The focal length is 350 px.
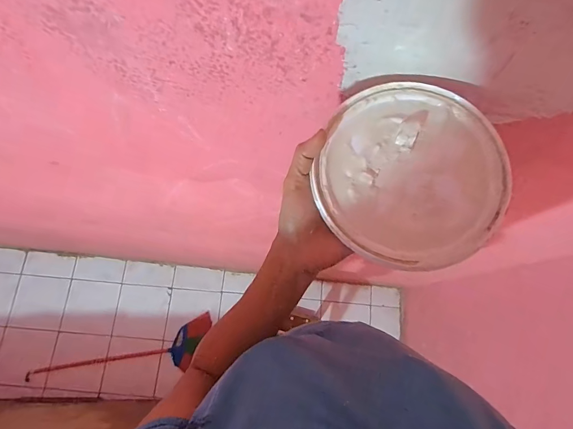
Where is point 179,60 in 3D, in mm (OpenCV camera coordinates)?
(-114, -165, 371)

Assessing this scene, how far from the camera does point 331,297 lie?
2.275 meters

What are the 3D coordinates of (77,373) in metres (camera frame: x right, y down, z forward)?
(-1.278, 0.973, 2.129)

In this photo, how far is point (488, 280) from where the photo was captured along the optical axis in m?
1.429

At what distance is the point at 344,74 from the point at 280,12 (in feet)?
0.317

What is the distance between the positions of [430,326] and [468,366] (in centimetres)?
29.9

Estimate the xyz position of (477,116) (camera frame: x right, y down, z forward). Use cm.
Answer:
(18.2, -9.3, 33.1)

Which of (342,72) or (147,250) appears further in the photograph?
(147,250)

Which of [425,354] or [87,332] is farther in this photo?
[87,332]

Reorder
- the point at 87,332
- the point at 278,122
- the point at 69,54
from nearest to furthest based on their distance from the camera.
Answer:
the point at 69,54
the point at 278,122
the point at 87,332

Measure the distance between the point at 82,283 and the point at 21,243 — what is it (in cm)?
72.9

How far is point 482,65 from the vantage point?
0.330m

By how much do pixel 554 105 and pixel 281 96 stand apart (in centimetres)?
29.7

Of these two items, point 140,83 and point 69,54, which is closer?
point 69,54

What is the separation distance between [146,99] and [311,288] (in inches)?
77.54

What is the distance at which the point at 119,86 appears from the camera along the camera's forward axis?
42.7 cm

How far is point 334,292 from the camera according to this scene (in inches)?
89.28

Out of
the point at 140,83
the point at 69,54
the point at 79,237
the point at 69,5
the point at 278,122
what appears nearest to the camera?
the point at 69,5

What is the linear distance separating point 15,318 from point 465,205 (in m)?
2.738

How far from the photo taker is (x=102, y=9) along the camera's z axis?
31.3 cm

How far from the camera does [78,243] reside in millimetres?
1687

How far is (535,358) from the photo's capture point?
3.908ft

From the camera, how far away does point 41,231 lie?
5.061 feet
